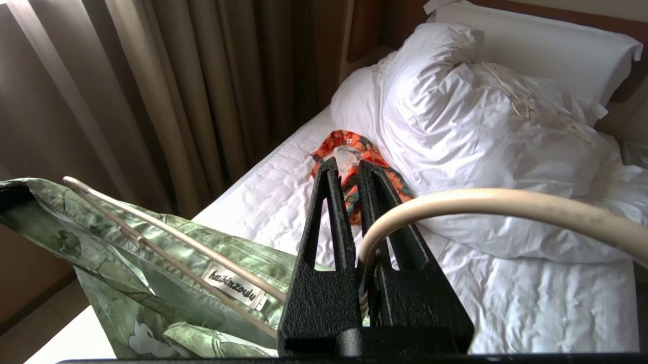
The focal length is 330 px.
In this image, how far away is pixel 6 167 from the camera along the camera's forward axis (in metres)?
1.31

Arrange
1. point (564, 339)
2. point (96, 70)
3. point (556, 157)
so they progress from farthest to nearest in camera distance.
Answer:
point (96, 70) > point (556, 157) > point (564, 339)

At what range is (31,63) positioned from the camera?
1.26 m

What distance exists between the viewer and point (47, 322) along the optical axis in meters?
1.49

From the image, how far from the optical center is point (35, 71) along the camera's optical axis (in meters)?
1.28

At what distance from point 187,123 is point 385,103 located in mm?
1042

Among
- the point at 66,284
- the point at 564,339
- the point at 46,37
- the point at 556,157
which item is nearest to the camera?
the point at 564,339

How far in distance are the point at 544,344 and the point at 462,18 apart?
1.09 metres

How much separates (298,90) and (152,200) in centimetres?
114.5

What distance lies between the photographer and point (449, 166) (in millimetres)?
920

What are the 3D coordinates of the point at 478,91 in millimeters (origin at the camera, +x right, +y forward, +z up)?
(435, 922, 264)

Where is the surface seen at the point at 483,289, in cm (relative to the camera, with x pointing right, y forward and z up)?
(41.7, 85.8, -28.1)

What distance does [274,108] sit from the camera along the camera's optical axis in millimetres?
2070

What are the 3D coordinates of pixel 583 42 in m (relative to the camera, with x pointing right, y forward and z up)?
(0.853, 1.064, 0.470)

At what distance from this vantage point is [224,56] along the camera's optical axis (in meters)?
1.63

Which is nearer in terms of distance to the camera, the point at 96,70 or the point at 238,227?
the point at 238,227

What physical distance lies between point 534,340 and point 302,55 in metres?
1.88

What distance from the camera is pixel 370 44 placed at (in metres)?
1.57

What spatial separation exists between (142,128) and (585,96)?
1.95 m

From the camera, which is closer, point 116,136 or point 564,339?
point 564,339

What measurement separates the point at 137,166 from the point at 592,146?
1.95 m

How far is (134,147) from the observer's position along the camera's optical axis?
1.65 meters
